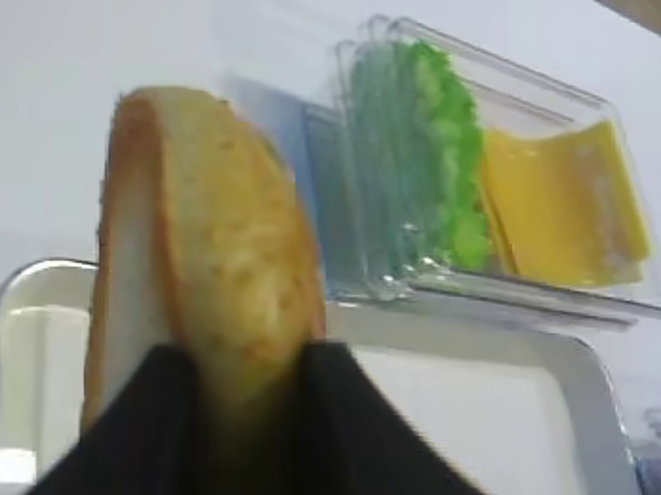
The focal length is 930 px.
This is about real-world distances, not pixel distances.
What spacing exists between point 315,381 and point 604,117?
535 millimetres

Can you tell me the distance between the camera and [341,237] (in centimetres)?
43.4

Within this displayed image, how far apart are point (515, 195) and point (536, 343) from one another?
8.3 centimetres

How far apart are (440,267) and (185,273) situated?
304 millimetres

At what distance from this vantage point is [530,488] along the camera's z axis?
0.487 m

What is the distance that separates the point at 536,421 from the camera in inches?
20.13

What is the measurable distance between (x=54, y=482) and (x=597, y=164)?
52.4 centimetres

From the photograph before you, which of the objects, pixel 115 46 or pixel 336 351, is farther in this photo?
pixel 115 46

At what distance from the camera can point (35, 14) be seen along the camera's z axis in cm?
38.5

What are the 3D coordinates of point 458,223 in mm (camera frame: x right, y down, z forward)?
(57, -11, 429)

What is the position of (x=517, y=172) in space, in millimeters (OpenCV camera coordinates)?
(106, -43, 546)

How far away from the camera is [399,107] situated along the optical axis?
437 mm

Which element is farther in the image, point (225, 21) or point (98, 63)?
point (225, 21)

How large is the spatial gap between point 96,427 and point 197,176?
37 millimetres

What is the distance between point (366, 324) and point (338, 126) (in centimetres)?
9.9

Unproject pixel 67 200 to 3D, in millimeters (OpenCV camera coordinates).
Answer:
(-104, -18, 361)

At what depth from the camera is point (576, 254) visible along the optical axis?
1.776 feet

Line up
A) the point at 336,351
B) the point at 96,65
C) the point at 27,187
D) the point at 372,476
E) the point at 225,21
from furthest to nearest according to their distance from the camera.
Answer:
the point at 225,21 > the point at 96,65 > the point at 27,187 > the point at 336,351 > the point at 372,476

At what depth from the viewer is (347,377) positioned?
0.352 ft

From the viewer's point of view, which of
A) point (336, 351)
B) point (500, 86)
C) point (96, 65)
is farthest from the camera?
point (500, 86)

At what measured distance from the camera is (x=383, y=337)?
0.446 metres

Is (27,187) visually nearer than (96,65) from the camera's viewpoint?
Yes

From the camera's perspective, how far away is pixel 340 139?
0.450m
